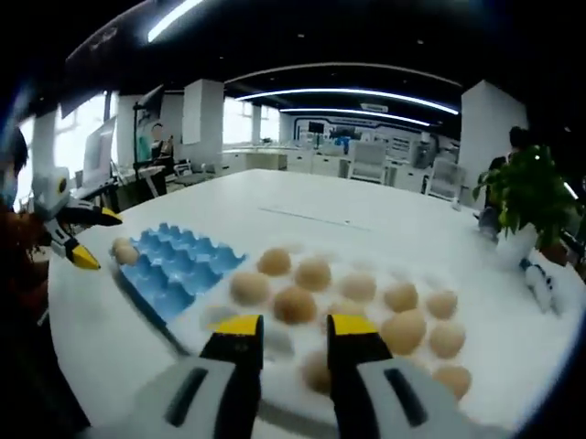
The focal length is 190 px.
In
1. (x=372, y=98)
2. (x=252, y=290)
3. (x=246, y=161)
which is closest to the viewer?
(x=252, y=290)

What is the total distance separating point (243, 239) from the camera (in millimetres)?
366

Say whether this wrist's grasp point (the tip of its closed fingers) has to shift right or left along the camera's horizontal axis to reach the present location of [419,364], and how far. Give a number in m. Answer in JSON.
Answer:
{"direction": "right", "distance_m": 0.094}

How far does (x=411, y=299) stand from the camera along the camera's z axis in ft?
0.530

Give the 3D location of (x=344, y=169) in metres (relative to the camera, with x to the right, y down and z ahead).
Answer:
(0.708, -0.818, 2.619)

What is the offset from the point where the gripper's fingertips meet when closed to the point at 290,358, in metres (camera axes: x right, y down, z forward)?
(-0.015, 0.050, 0.001)

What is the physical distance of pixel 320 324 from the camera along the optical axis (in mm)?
158

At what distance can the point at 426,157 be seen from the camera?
252.5 centimetres

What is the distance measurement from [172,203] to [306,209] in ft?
1.489

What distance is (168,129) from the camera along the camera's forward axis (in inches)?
142.48

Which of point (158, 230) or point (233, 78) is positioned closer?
point (158, 230)

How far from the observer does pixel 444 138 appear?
174.35 inches

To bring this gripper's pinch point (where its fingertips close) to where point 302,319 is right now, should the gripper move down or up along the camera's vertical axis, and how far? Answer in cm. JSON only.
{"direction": "down", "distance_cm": 2.9}

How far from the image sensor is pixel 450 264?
0.954 feet

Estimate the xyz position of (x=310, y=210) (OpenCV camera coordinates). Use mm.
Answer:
(42, -43, 528)

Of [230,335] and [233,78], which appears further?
[233,78]

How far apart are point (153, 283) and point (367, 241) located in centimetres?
38.3

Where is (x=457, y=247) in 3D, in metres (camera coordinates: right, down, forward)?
(0.407, 0.053, 0.355)

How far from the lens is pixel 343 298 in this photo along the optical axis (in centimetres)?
18.8

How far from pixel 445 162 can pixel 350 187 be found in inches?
86.80

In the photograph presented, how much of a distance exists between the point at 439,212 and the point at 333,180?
0.537 meters

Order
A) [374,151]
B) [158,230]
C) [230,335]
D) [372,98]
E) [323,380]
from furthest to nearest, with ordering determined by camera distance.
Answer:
[372,98], [374,151], [158,230], [323,380], [230,335]

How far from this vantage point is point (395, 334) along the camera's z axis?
13.0cm

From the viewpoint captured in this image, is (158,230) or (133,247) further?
(158,230)

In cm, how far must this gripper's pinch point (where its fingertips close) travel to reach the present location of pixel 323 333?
4.7

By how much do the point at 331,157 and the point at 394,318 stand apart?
8.576ft

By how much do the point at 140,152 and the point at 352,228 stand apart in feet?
6.340
